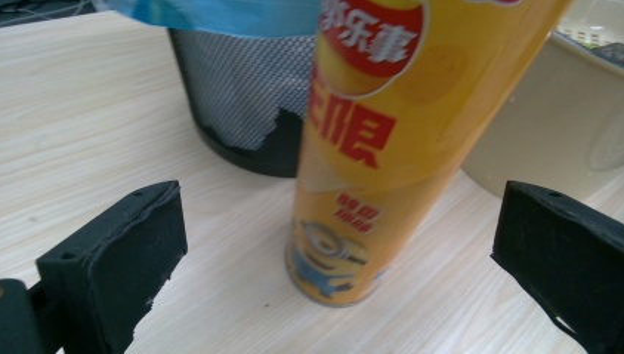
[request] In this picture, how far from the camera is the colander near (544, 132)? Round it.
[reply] 9 inches
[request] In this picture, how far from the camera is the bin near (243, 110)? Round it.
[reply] 9 inches
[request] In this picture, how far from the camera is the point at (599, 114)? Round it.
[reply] 8 inches
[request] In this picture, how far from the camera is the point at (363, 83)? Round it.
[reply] 4 inches
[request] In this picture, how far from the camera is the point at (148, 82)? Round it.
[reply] 13 inches
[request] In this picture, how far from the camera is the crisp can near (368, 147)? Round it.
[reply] 4 inches
